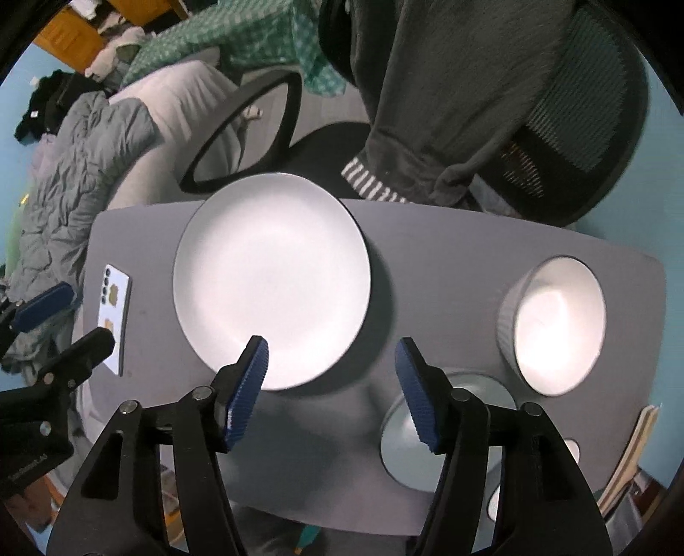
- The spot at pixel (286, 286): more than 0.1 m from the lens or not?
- yes
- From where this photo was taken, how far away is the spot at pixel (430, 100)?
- 0.28 m
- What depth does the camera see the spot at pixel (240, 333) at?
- 0.22 m
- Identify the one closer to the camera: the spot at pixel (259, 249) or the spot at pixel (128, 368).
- the spot at pixel (259, 249)
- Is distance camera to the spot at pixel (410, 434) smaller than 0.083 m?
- no
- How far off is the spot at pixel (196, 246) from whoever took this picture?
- 0.21 m
